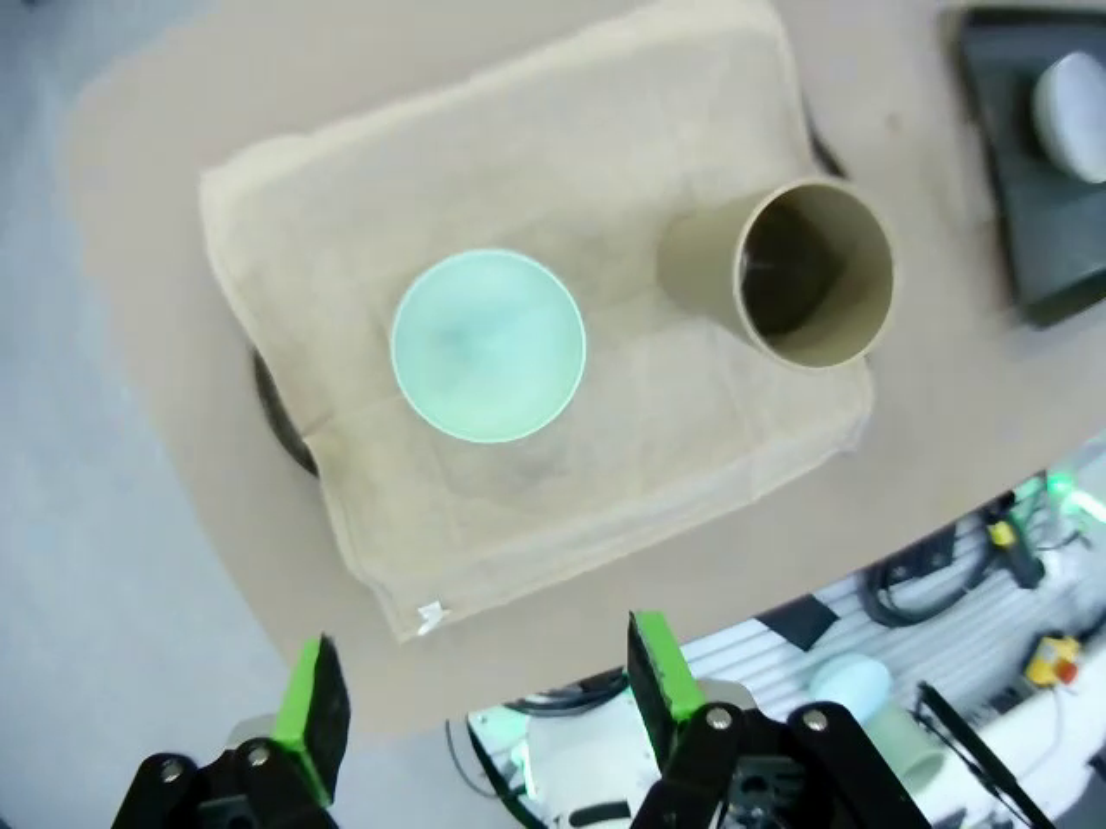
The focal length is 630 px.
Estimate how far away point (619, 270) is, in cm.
40.1
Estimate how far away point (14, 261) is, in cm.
110.1
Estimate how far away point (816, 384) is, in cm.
42.0
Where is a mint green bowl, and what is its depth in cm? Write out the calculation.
Position in the image: (489, 344)
Edges: (391, 347), (584, 347)
Size in pixels = 584 - 391 = 193 px
Physical size: about 11.4 cm
Depth = focal length * physical size / size in pixels = 630 * 11.4 / 193 = 37.2 cm
